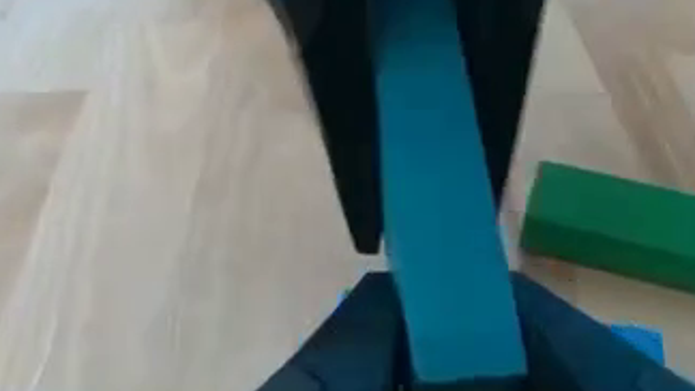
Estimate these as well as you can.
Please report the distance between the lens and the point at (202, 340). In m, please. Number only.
0.179
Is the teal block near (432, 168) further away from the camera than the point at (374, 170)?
no
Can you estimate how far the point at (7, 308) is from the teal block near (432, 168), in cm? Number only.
14.2
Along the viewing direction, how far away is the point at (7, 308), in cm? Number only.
19.0
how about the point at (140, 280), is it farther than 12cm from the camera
yes
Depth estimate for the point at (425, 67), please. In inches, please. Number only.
4.2
